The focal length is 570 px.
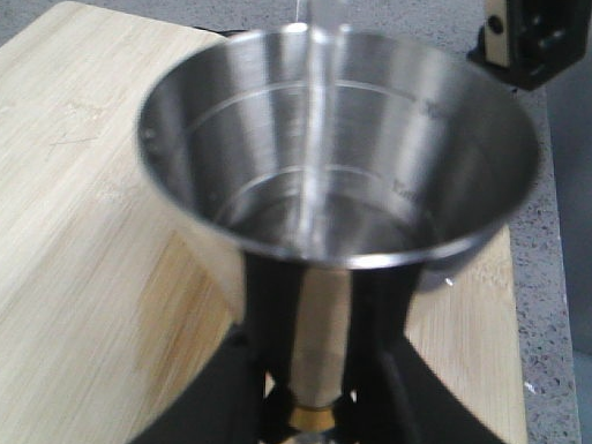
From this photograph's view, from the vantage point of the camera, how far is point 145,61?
1.055ft

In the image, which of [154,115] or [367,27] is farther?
[367,27]

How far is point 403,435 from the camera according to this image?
0.072 metres

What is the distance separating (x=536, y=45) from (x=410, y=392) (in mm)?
82

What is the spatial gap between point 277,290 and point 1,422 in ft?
0.466

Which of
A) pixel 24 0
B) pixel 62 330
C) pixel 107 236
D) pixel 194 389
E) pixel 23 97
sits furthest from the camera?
pixel 24 0

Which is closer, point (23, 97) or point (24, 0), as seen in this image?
point (23, 97)

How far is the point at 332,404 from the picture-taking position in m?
0.088

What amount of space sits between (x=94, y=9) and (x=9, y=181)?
6.26 inches

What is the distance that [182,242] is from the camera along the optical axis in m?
0.233

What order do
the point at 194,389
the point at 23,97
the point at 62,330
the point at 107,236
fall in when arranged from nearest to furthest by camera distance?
the point at 194,389
the point at 62,330
the point at 107,236
the point at 23,97

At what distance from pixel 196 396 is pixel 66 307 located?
14.3 cm

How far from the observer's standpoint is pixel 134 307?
210mm

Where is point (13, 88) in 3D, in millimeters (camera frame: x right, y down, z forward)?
(-142, -68, 291)

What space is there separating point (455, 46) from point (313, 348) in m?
0.376

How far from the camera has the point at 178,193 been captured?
11.1cm

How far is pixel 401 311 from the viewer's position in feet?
0.273

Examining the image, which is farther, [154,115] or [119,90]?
[119,90]

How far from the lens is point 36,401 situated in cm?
18.3

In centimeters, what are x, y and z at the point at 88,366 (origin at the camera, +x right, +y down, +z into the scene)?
(-6.7, 4.7, 19.3)

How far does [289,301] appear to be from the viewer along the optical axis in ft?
0.251

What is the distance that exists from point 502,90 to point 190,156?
6.4 cm

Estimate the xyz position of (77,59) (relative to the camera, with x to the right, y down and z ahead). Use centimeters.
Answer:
(-12.0, -9.0, 31.5)
